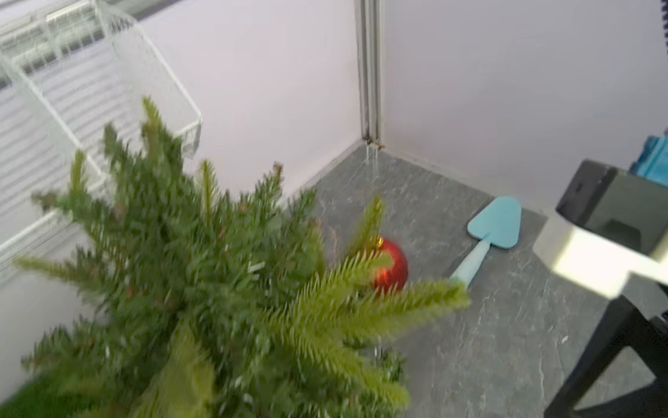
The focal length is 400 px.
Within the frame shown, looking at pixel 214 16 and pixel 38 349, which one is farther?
pixel 214 16

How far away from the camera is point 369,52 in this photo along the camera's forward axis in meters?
0.80

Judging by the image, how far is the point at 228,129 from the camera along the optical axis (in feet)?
2.06

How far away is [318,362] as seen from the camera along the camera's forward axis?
23.4cm

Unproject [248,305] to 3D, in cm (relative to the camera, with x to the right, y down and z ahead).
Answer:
(-4.4, 4.6, 19.6)

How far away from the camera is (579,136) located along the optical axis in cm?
61.4

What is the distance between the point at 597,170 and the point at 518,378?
416mm

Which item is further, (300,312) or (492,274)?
(492,274)

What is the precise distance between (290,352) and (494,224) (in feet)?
1.64

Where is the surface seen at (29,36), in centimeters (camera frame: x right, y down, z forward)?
(-30.0, -15.8, 37.5)

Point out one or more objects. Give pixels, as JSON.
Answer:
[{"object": "red ornament", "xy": [398, 260]}]

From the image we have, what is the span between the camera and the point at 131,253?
20.1cm

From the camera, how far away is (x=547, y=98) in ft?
2.05

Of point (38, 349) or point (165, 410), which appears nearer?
point (165, 410)

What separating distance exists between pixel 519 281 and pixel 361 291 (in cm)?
40.4

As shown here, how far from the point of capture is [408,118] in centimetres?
82.3

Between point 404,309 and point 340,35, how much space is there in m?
0.63

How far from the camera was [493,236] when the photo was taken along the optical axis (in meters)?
0.64
